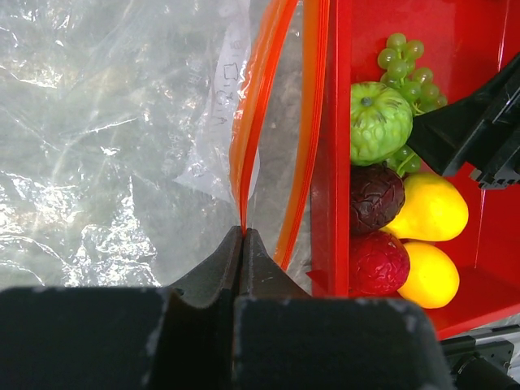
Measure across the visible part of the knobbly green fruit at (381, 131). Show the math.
Actual size ≈ 6.6 cm
Opposite edges: (381, 83), (381, 161)
Size in the image = 161 - 83 = 78 px
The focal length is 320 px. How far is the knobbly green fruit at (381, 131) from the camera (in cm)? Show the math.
Distance from the camera = focal length * actual size / size in the image = 320 * 6.6 / 78 = 27.1 cm
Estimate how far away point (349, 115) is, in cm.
24.0
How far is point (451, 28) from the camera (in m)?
0.343
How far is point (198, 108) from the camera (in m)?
0.277
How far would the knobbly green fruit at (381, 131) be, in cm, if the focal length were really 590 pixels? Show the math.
Distance from the camera = focal length * actual size / size in the image = 590 * 6.6 / 78 = 49.9 cm
